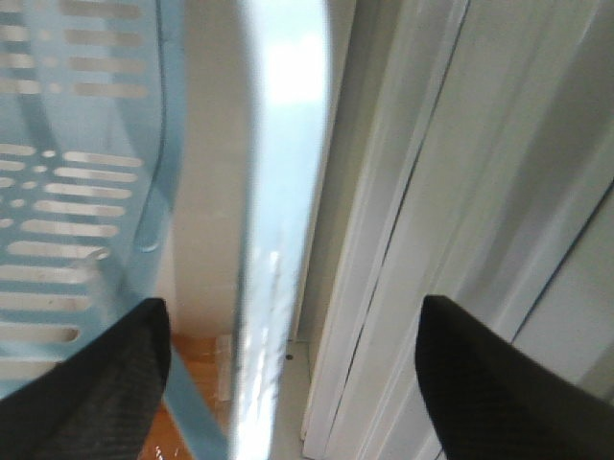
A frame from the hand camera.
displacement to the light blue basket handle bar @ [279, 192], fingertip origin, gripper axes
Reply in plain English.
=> Looks like 0.003 m to the left, 0.045 m up and 0.023 m back.
